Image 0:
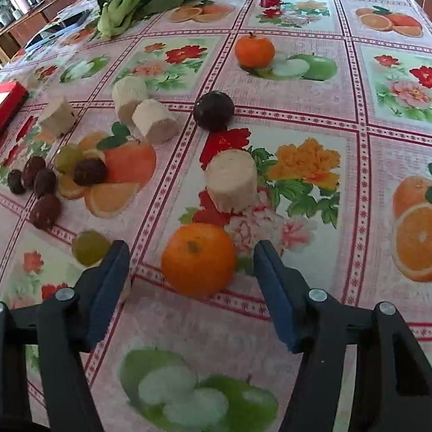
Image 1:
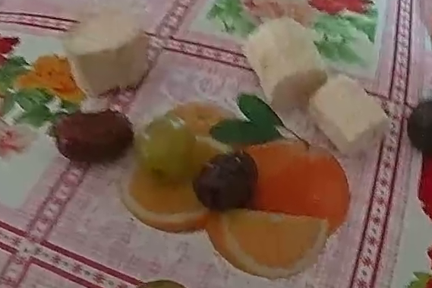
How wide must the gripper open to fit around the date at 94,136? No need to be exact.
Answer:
Approximately 2 centimetres
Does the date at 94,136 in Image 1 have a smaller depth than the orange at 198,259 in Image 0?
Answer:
No
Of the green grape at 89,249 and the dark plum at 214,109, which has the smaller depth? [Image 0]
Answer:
The green grape
